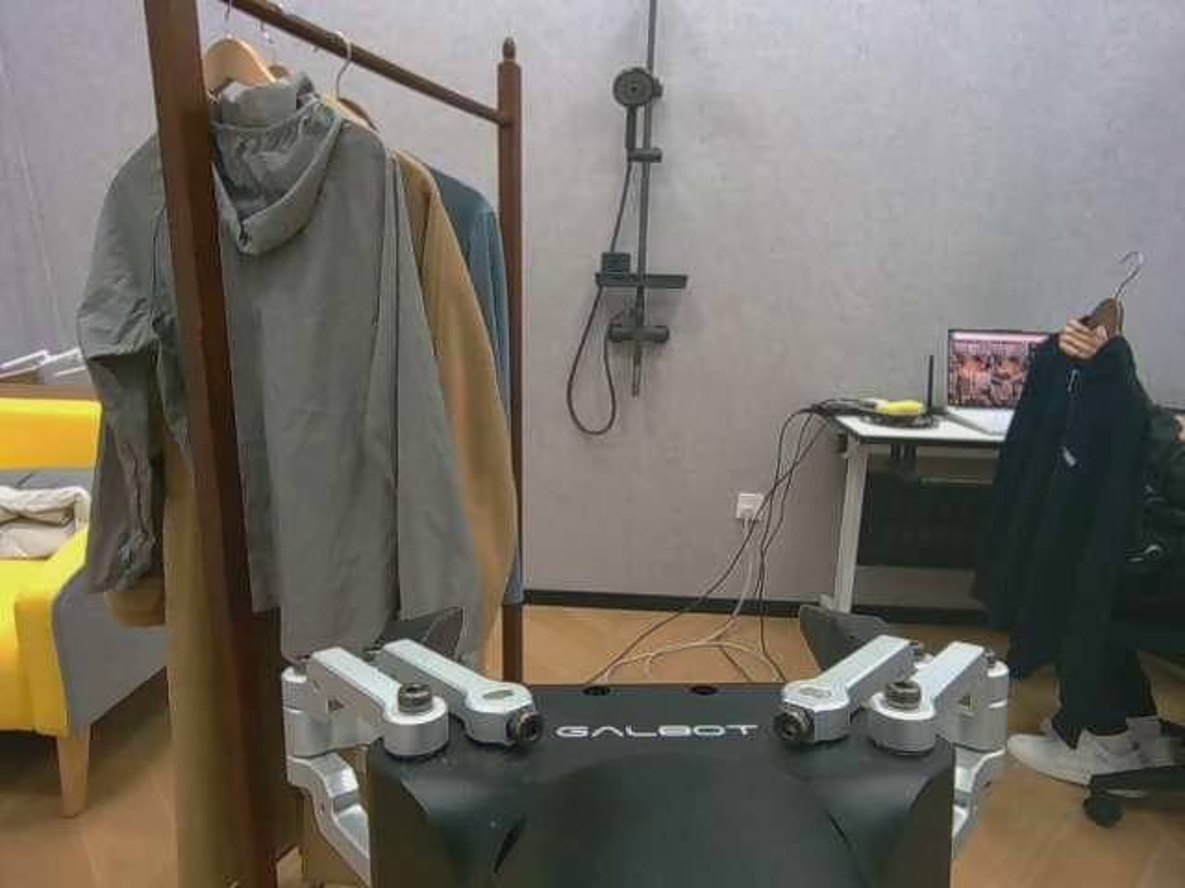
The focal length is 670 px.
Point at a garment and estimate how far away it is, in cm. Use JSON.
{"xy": [478, 426], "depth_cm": 69.7}
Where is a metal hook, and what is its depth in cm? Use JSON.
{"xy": [1134, 254], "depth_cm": 179.9}
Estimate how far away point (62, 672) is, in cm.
108.5
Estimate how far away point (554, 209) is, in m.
1.970
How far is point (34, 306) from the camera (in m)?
2.085
